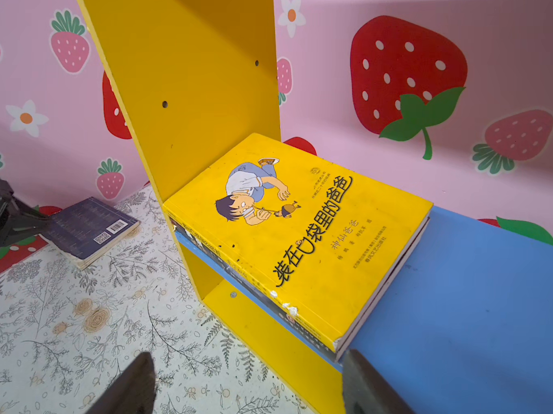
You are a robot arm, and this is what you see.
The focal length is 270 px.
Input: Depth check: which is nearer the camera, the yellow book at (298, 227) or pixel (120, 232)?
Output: The nearer one is the yellow book at (298, 227).
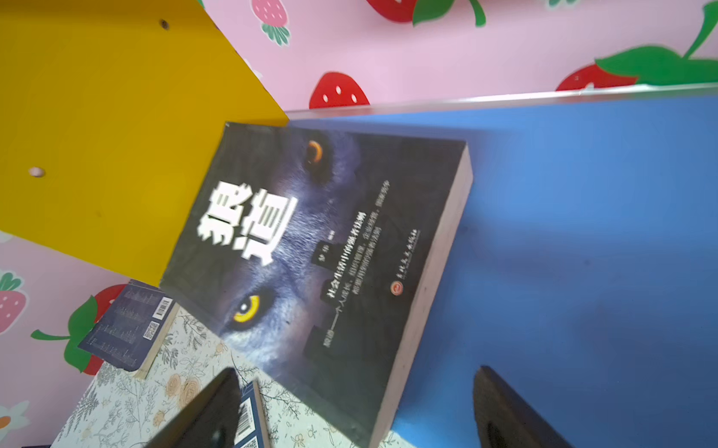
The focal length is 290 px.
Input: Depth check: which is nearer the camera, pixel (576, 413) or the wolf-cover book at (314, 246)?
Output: The nearer one is pixel (576, 413).
